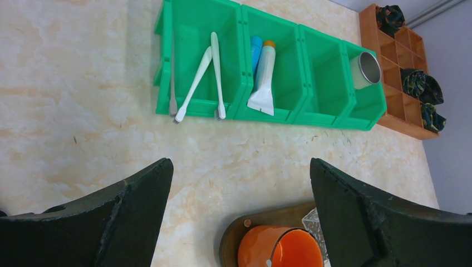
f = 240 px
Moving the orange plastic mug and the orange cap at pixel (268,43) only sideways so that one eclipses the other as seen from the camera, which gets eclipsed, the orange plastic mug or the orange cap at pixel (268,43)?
the orange cap

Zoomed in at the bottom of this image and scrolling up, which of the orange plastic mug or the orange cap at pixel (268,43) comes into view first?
the orange plastic mug

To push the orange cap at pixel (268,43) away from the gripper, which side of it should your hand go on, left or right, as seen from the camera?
left

